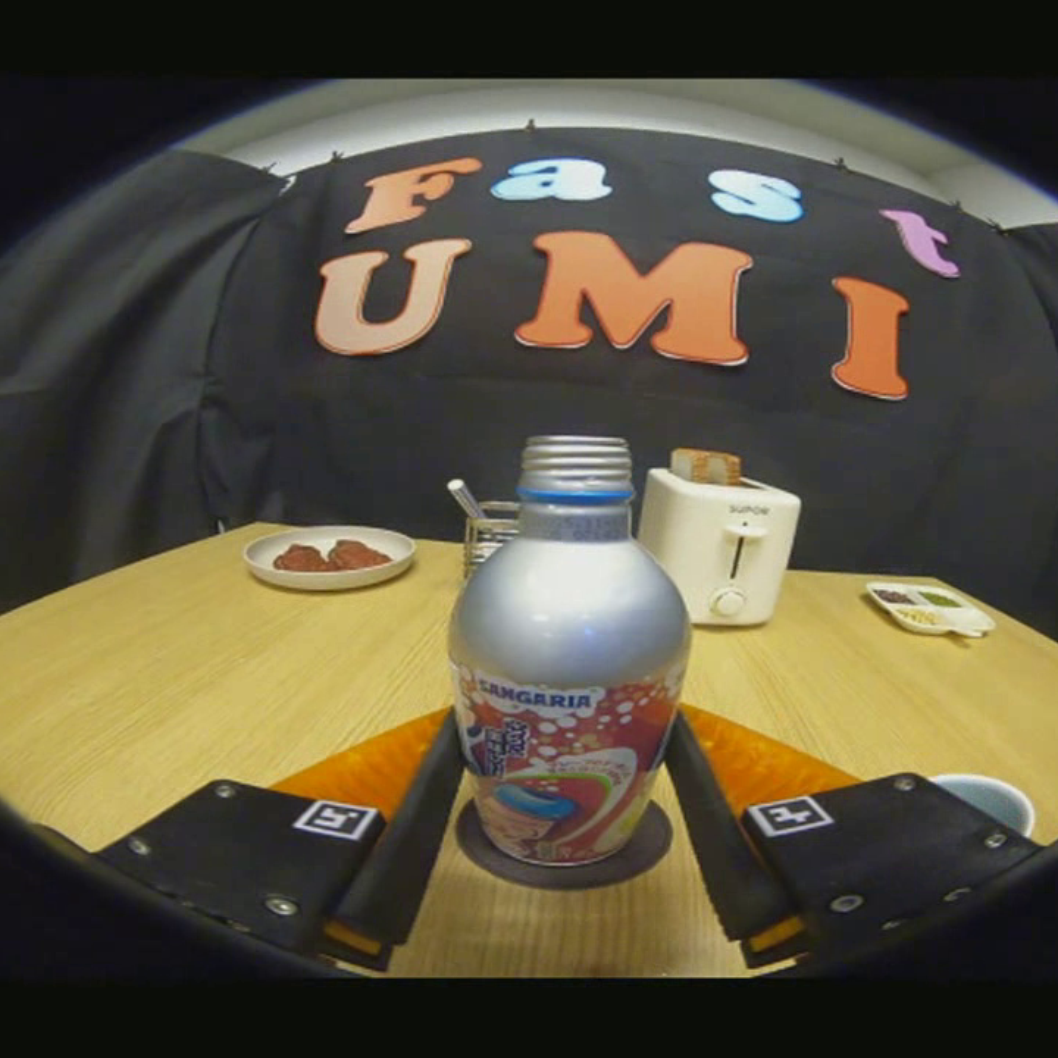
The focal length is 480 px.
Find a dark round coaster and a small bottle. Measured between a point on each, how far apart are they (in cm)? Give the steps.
Dark round coaster: at (475, 842), depth ≈ 15.2 cm
Small bottle: at (567, 634), depth ≈ 9.9 cm
Gap across the image ≈ 11.5 cm
Depth gap = 15.2 - 9.9 = 5.3 cm
Distance = √(gap across the image² + depth gap²) = √(11.5² + 5.3²) = 12.7 cm
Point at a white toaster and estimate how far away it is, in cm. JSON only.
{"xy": [717, 531], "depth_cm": 37.6}
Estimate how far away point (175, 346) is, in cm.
62.0
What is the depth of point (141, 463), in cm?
63.9
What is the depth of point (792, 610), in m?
0.459
